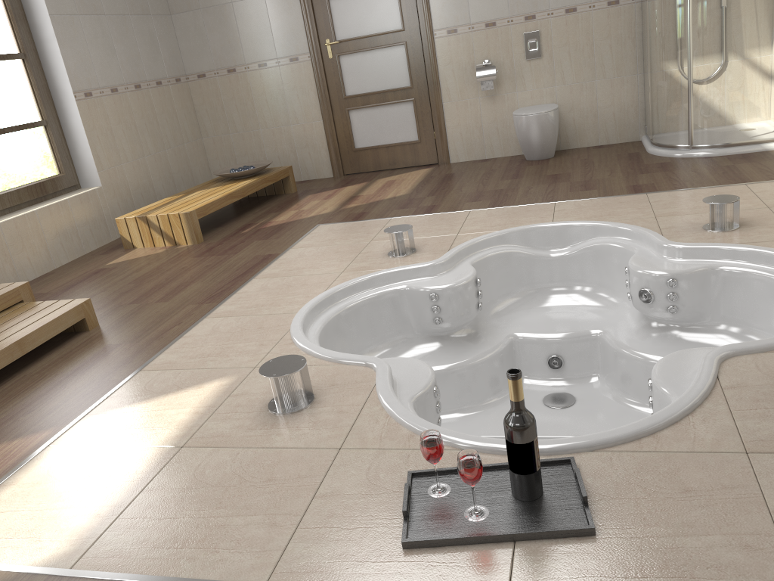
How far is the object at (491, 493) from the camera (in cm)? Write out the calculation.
Edge pixels: (402, 508), (586, 496)
True size ≈ 41.5 cm
Size in pixels = sqrt((586 - 402)^2 + (508 - 496)^2) = 184 px
Focal length ≈ 670 px
Distance = focal length * true size / size in pixels = 670 * 41.5 / 184 = 151.1 cm
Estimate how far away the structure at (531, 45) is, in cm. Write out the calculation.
Edge pixels: (531, 31), (534, 58)
True size ≈ 21.3 cm
Size in pixels = sqrt((534 - 531)^2 + (58 - 31)^2) = 27 px
Distance = focal length * true size / size in pixels = 670 * 21.3 / 27 = 528.6 cm
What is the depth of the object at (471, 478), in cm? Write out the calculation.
Edge pixels: (467, 449), (477, 521)
True size ≈ 15.8 cm
Size in pixels = sqrt((477 - 467)^2 + (521 - 449)^2) = 73 px
Distance = focal length * true size / size in pixels = 670 * 15.8 / 73 = 145.0 cm
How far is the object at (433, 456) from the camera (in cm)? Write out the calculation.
Edge pixels: (429, 429), (440, 497)
True size ≈ 15.9 cm
Size in pixels = sqrt((440 - 429)^2 + (497 - 429)^2) = 69 px
Distance = focal length * true size / size in pixels = 670 * 15.9 / 69 = 154.4 cm
